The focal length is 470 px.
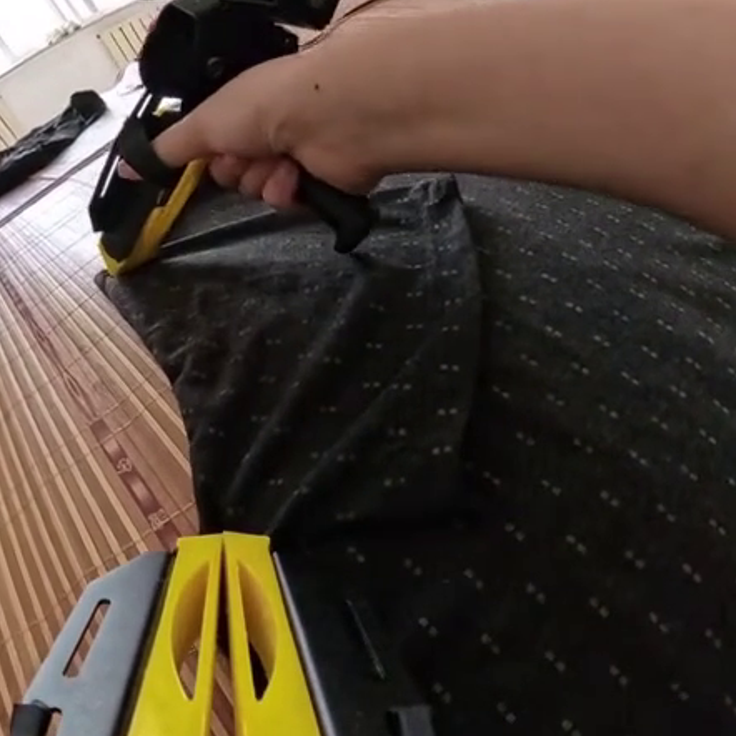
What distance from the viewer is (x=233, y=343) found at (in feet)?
0.932

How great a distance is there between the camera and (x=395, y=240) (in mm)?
327

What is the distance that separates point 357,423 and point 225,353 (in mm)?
107

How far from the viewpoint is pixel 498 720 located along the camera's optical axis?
0.128 m

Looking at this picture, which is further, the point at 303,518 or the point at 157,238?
the point at 157,238

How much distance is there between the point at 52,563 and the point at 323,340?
0.199m

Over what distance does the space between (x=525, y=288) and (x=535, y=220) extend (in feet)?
0.257

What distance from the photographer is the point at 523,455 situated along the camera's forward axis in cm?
20.0

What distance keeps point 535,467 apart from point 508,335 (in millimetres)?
78

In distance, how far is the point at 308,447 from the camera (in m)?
0.220

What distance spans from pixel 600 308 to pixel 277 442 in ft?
0.628

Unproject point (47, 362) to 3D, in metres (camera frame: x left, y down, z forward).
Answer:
(0.256, -0.022, 0.332)

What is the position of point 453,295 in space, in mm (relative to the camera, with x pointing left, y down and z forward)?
(-48, -42, 275)

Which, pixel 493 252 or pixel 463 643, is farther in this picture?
pixel 493 252

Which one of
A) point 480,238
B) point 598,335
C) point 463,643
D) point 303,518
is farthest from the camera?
point 480,238

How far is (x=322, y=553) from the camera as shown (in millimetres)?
180

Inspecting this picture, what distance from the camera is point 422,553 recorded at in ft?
0.572

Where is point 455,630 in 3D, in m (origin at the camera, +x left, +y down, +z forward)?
(-0.036, 0.089, 0.152)

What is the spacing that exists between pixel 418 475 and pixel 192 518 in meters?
0.116

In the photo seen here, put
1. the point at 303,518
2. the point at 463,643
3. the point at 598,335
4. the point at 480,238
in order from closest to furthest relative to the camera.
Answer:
the point at 463,643 → the point at 303,518 → the point at 598,335 → the point at 480,238

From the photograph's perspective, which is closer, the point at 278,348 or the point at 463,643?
the point at 463,643

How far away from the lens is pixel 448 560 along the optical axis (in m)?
0.171

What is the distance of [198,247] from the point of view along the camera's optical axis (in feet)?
1.253
